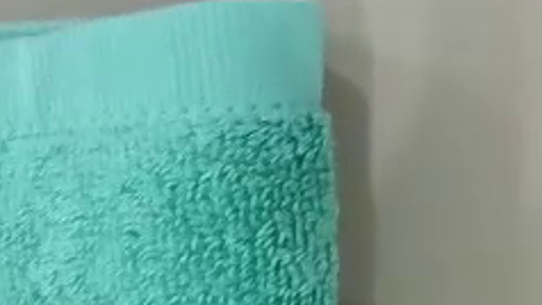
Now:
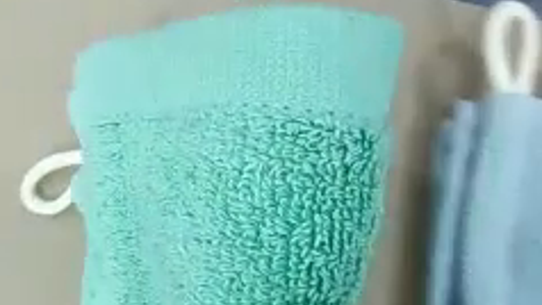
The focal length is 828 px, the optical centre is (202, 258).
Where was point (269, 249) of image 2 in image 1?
moved
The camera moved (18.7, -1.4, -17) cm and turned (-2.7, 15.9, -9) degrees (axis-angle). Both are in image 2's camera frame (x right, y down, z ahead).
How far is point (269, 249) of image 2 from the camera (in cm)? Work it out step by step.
Match in image 1: it moved, so can't triangulate
Depth ≈ 13.1 cm
